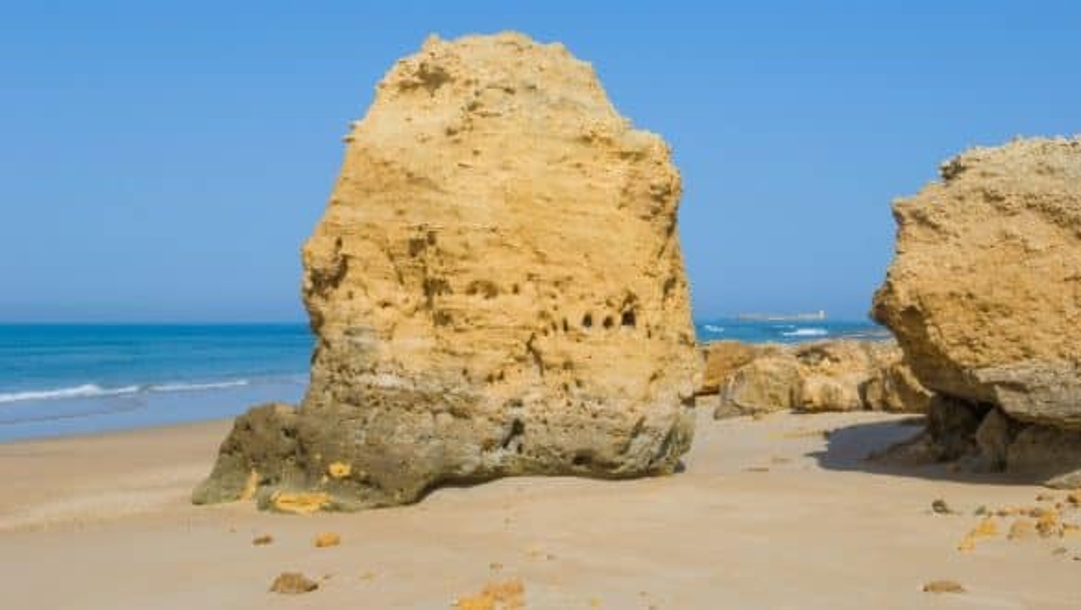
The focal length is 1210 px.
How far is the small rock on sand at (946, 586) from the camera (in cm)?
534.0
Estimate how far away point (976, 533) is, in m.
6.53
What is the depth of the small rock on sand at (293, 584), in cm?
581.2
